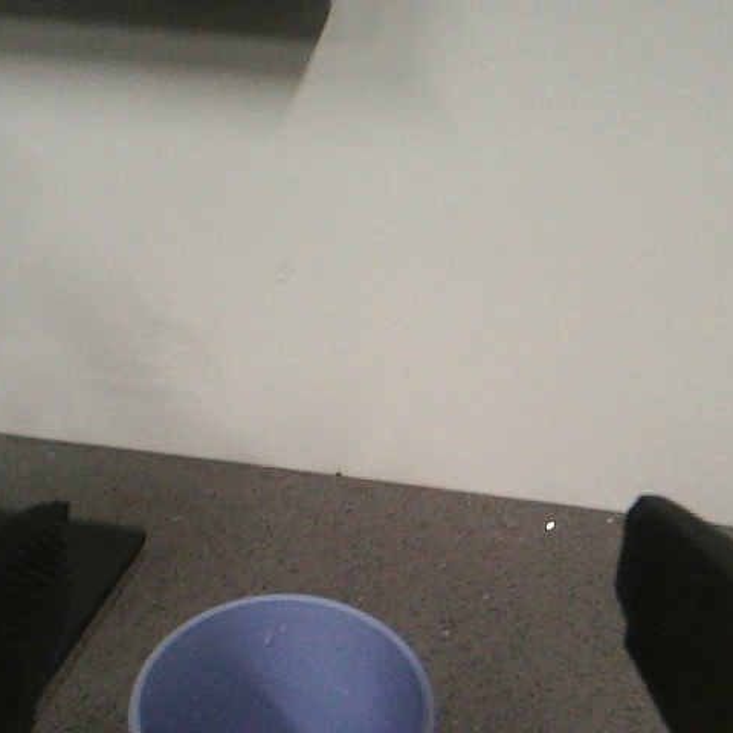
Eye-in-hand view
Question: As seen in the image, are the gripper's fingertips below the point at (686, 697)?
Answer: No.

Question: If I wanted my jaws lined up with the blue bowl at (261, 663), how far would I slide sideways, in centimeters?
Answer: The sideways correction needed to align the end effector with the blue bowl at (261, 663) is 3.0 cm left.

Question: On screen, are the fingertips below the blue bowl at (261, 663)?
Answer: No.

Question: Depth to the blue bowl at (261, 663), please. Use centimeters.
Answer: The range from the camera to the blue bowl at (261, 663) is 25.2 cm.

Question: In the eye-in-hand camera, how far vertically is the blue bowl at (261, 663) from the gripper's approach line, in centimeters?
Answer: In the tool frame, the up-or-down offset from the tool line to the blue bowl at (261, 663) is 11.6 cm down.

